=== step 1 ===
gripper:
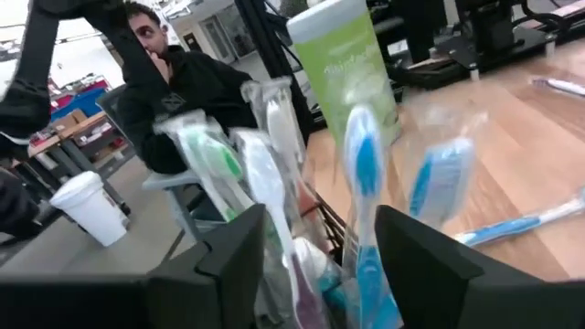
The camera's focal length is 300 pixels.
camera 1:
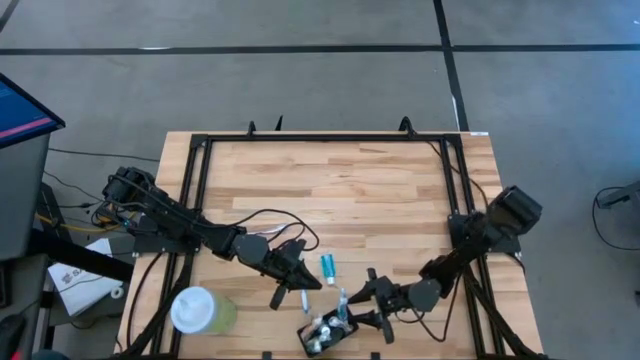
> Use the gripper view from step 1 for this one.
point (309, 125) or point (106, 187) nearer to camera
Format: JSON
{"answer": "point (309, 125)"}
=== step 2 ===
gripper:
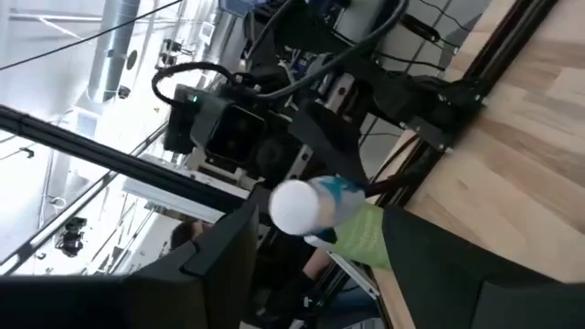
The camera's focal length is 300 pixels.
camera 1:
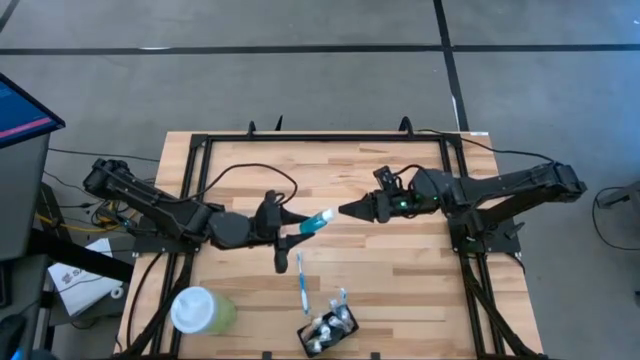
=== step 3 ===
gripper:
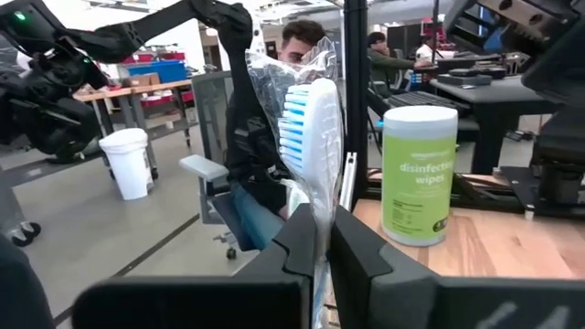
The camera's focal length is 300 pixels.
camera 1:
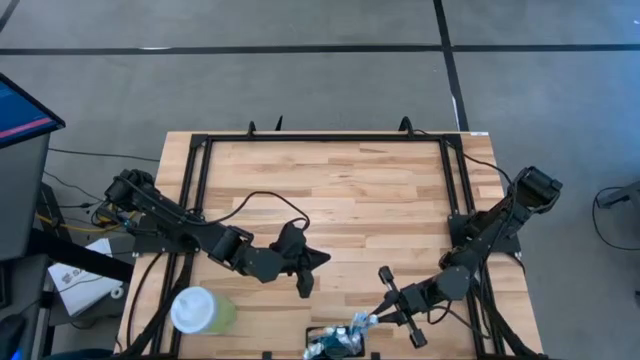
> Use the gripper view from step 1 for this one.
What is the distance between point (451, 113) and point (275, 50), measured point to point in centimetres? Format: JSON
{"answer_cm": 30.8}
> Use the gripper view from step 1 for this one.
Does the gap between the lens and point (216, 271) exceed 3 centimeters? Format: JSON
{"answer": true}
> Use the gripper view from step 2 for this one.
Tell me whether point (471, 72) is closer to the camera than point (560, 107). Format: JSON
{"answer": false}
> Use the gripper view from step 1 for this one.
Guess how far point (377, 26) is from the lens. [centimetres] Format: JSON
{"answer_cm": 92.0}
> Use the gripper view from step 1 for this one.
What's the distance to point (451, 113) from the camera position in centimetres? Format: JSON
{"answer_cm": 44.2}
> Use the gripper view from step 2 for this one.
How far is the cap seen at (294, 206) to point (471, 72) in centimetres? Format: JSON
{"answer_cm": 61.7}
